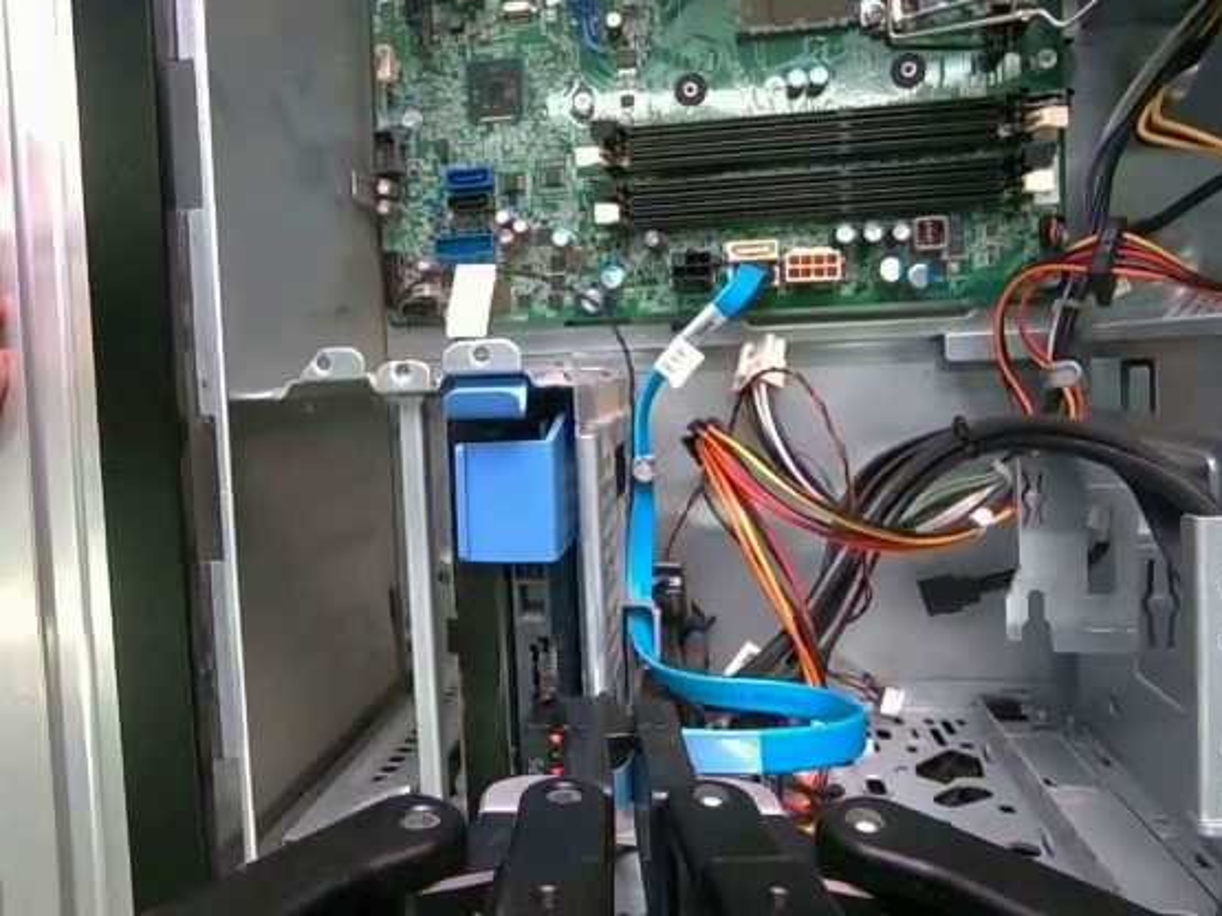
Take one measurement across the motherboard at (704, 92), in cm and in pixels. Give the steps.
Physical span ≈ 24.0 cm
Edge pixels: (377, 92), (1064, 92)
Span in pixels = 1064 - 377 = 687 px
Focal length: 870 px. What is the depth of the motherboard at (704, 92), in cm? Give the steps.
Distance = focal length * physical span / span in pixels = 870 * 24.0 / 687 = 30.4 cm
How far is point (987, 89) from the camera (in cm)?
29.5
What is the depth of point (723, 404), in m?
0.33
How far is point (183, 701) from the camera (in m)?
0.18
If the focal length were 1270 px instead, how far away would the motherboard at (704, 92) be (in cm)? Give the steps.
Distance = focal length * physical span / span in pixels = 1270 * 24.0 / 687 = 44.4 cm
